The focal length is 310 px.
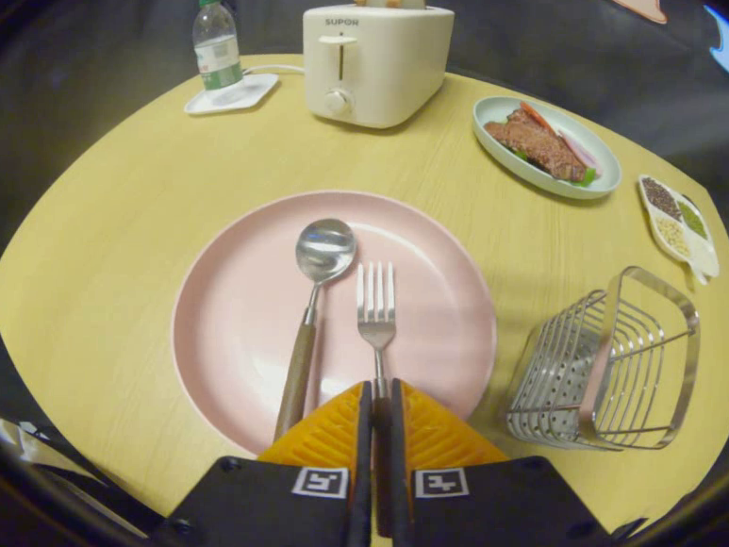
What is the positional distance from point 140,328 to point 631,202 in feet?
1.80

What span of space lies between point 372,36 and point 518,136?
194 millimetres

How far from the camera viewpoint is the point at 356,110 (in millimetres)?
290

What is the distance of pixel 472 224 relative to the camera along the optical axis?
0.838ft

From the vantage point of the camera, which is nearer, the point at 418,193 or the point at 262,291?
the point at 262,291

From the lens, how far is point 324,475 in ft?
0.21

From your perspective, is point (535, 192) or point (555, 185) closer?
point (555, 185)

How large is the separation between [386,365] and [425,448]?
0.10m

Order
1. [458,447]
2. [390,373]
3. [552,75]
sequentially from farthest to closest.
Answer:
[552,75]
[390,373]
[458,447]

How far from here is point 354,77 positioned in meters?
0.25

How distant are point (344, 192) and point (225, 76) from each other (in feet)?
1.08

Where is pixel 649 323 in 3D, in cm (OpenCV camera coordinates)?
(26.6, 5.8, 19.4)

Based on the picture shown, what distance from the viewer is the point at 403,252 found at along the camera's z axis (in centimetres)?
22.7

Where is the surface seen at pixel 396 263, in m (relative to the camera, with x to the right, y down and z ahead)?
(0.023, -0.008, 0.224)

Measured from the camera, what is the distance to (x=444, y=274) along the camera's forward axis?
0.699 ft

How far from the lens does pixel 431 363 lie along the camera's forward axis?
186mm

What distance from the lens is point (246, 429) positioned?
15.5 centimetres

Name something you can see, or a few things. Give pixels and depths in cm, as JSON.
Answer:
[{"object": "toaster", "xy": [375, 65], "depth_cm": 23.2}]
